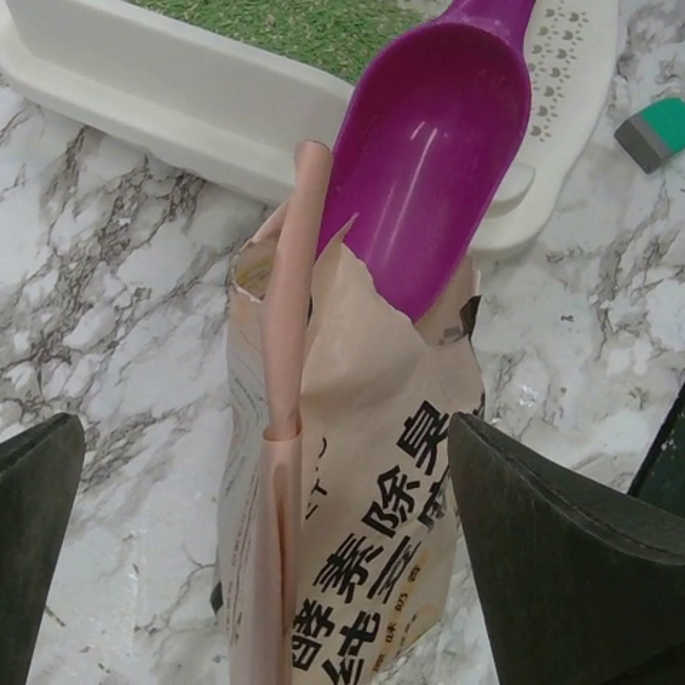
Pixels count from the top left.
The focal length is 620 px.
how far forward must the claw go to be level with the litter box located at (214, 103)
10.3 inches
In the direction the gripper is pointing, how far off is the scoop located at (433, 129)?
4.1 inches
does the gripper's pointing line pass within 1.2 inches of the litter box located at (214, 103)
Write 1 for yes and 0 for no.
0
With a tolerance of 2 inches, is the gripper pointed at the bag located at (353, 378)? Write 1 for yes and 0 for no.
1
